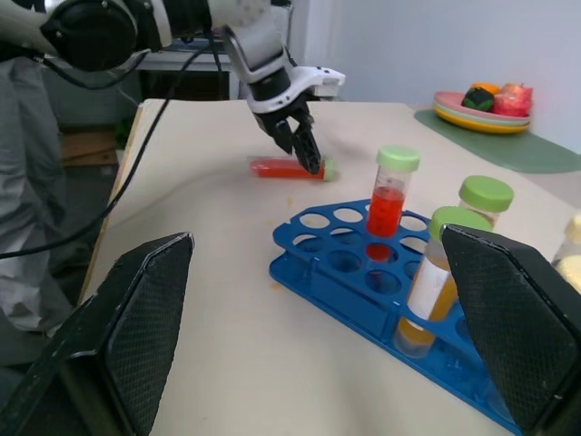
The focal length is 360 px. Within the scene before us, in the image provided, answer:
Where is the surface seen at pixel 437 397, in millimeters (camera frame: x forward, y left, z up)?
(243, -105, -122)

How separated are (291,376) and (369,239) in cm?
13.4

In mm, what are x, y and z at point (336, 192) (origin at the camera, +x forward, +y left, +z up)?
(466, -67, 36)

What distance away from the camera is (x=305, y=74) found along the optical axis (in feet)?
1.322

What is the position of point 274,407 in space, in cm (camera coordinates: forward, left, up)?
(23.2, 0.7, -12.2)

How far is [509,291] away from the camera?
0.071m

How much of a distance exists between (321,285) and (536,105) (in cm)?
70.5

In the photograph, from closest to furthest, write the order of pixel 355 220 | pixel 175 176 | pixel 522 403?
1. pixel 522 403
2. pixel 355 220
3. pixel 175 176

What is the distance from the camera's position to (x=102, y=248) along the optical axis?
35.2 cm

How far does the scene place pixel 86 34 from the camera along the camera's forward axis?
0.888ft

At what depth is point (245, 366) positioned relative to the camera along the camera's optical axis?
25.5 cm

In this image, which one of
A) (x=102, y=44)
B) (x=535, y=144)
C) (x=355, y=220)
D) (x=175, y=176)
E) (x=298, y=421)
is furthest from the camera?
(x=535, y=144)

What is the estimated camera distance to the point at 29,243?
0.887m

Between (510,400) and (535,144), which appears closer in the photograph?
(510,400)

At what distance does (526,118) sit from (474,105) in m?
0.095

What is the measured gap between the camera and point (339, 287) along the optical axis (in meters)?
0.280

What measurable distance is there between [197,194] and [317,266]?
21.5 cm

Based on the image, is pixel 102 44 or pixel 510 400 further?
pixel 102 44

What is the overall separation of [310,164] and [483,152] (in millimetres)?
373

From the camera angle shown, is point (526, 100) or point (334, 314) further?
point (526, 100)

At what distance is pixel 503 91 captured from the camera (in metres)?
0.716

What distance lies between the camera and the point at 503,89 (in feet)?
2.356

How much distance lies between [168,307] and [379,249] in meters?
0.255
